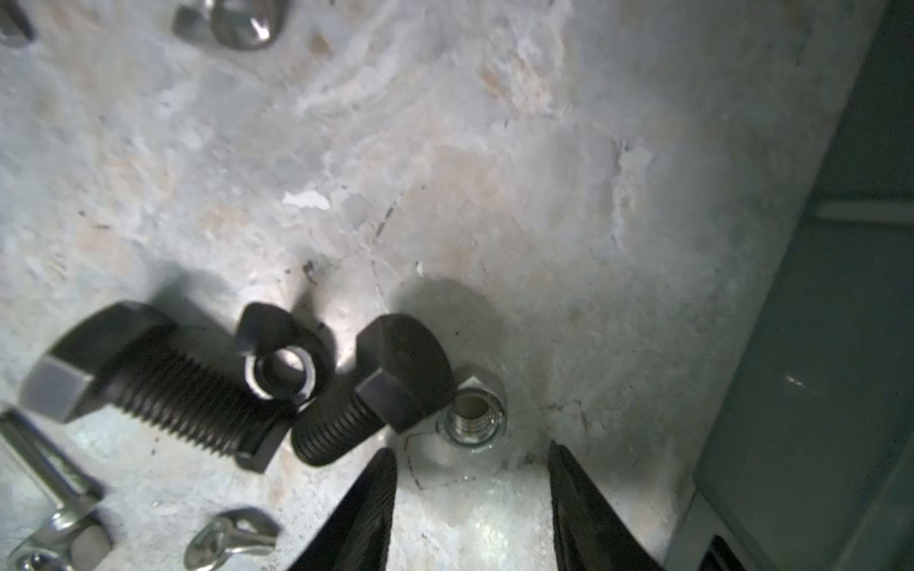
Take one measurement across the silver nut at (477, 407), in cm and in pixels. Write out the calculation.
Actual size ≈ 2.2 cm
Edge pixels: (462, 447), (490, 374)
Apparent size = √((490 - 462)² + (447 - 374)²) = 78 px
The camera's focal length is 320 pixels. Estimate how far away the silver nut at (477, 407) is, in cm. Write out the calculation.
Distance from the camera = focal length · actual size / apparent size = 320 · 2.2 / 78 = 9.0 cm
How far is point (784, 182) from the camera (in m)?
0.08
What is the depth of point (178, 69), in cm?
7.3
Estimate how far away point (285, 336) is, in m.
0.08
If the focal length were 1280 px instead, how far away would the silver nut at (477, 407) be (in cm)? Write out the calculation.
Distance from the camera = focal length · actual size / apparent size = 1280 · 2.2 / 78 = 36.1 cm
